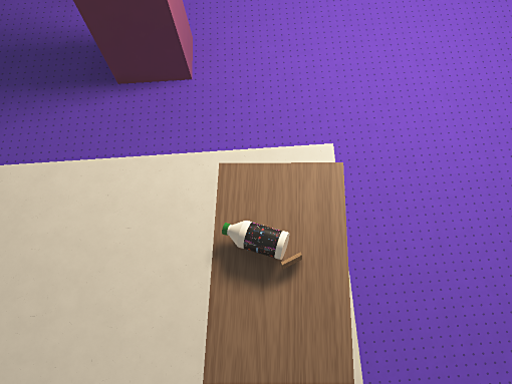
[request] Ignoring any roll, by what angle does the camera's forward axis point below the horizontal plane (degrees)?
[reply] 62°.
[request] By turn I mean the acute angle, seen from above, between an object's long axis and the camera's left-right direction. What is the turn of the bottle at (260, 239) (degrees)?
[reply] 20°.
